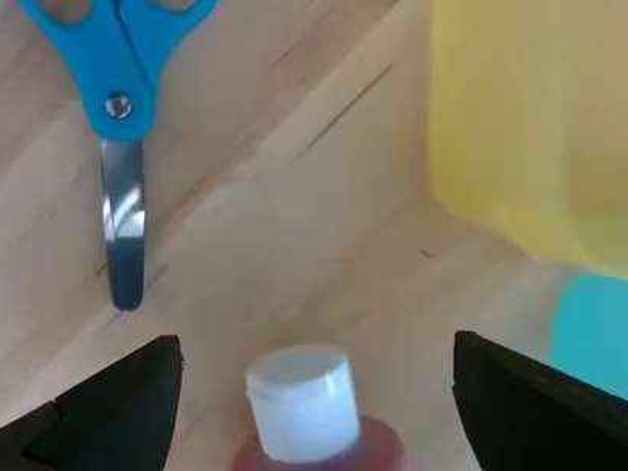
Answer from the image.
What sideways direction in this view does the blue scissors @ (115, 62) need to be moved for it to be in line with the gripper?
right
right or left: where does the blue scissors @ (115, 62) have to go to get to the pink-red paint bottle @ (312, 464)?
right
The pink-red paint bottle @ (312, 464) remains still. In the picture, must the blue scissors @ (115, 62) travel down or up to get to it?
down
